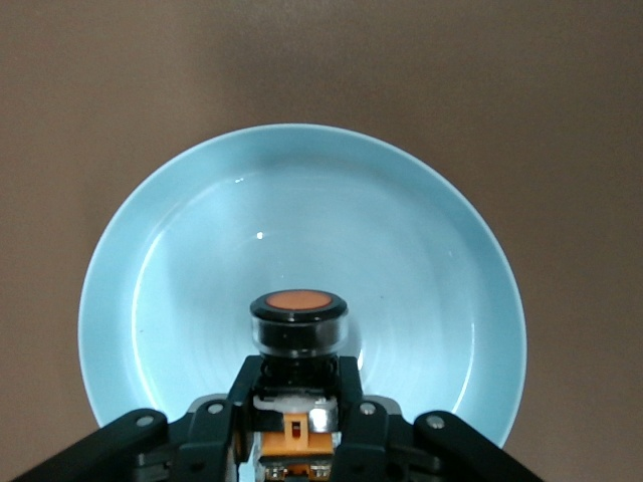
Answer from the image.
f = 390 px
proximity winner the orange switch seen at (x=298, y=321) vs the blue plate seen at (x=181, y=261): the orange switch
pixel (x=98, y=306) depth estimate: 6.6 inches
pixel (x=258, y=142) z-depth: 6.2 inches
